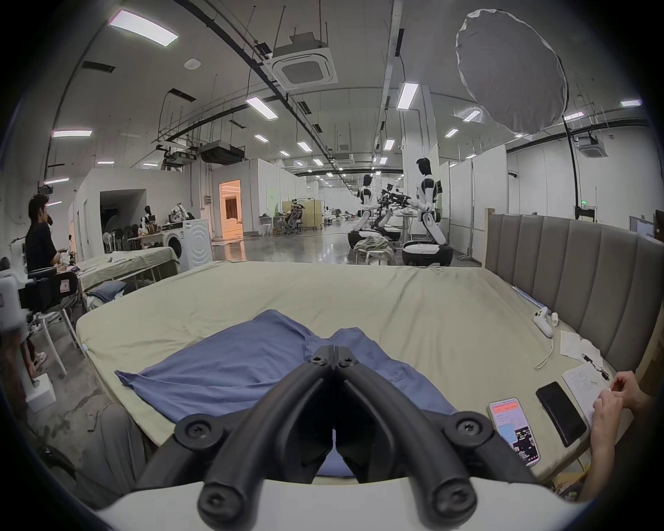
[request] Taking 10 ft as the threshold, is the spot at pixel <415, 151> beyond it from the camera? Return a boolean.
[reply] true
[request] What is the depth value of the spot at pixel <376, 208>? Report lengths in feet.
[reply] 13 ft
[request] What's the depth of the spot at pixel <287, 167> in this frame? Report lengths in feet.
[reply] 27 ft
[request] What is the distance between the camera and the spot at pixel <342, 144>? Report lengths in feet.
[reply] 26 ft
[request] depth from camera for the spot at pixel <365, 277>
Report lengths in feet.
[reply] 3 ft
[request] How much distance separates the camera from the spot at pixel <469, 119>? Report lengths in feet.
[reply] 17 ft
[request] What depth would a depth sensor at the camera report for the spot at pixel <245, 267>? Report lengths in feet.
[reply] 4 ft
